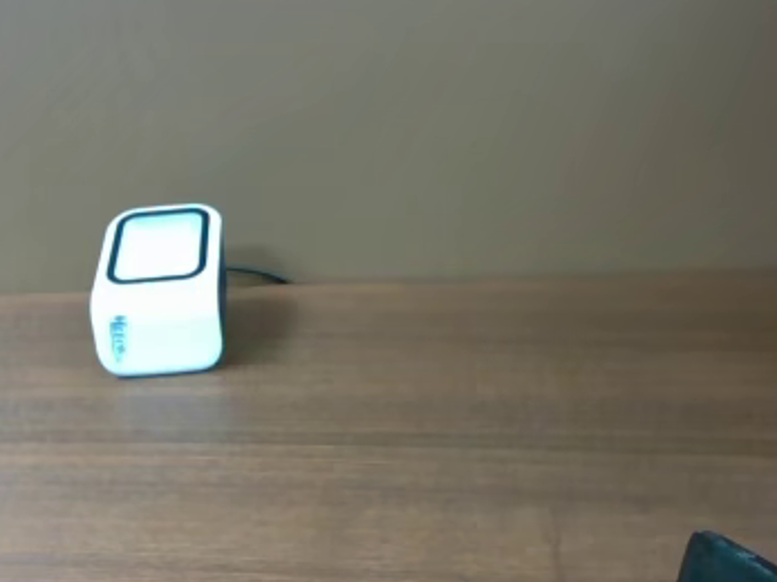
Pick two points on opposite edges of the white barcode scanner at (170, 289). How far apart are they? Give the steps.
Real span ~ 9.3 cm
Endpoints: (91, 293), (223, 287)
Span in the image = sqrt((223 - 91)**2 + (293 - 287)**2) = 132 px
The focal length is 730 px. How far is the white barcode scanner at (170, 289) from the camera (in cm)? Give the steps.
Depth = focal length * real span / span in the image = 730 * 9.3 / 132 = 51.4 cm
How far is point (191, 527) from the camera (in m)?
0.376
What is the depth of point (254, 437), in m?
0.445
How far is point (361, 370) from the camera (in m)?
0.505
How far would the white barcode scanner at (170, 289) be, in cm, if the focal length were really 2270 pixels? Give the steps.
Depth = focal length * real span / span in the image = 2270 * 9.3 / 132 = 159.9 cm
